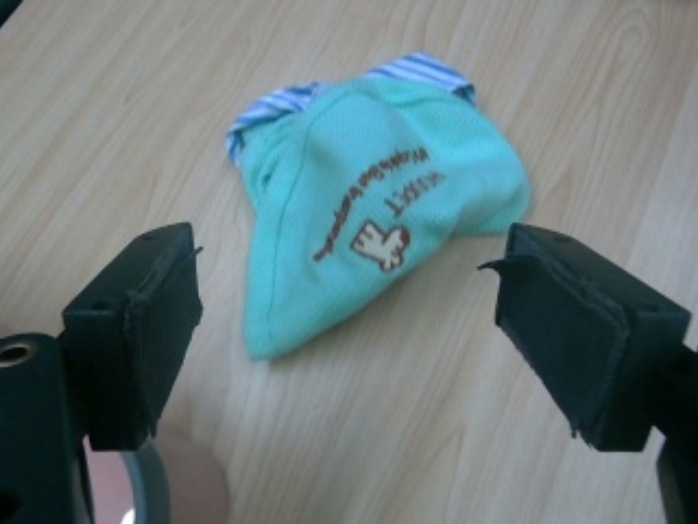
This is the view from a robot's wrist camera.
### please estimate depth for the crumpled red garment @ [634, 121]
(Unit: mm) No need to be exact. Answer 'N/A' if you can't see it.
N/A

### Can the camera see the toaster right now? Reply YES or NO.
NO.

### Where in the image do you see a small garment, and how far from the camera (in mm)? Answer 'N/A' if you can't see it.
[376, 219], 211 millimeters

